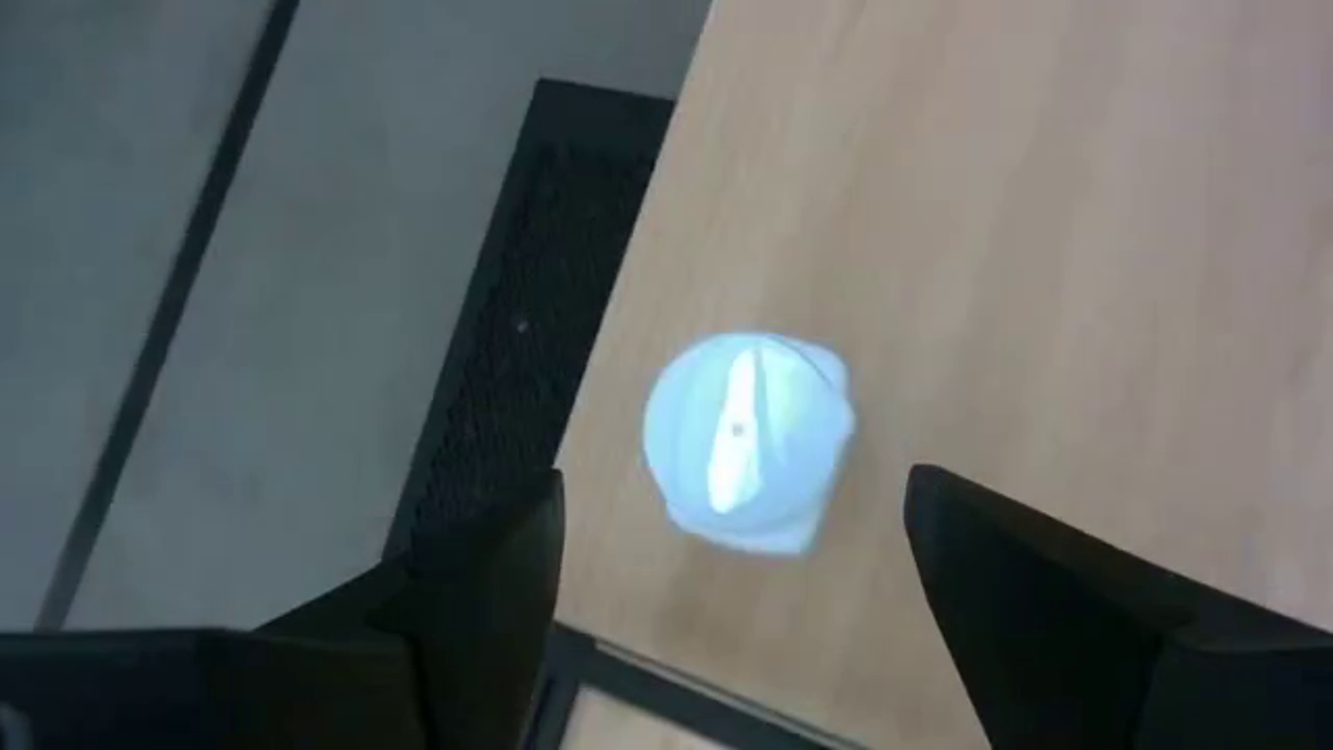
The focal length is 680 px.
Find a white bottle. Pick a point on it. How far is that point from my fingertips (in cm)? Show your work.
Where the fingertips would meet: at (735, 500), depth ≈ 11.0 cm
White bottle: at (746, 417), depth ≈ 12.7 cm
Forward = object depth - fingertip depth = 12.7 - 11.0 = 1.7 cm
Right of the fingertips ≈ 0.4 cm
Down from the fingertips ≈ -1.2 cm
Straight-line distance = sqrt(forward^2 + right^2 + down^2) = sqrt(1.7^2 + 0.4^2 + (-1.2)^2) = 2.1 cm
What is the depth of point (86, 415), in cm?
149.9
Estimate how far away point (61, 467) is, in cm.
149.3
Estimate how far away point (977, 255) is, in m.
0.21
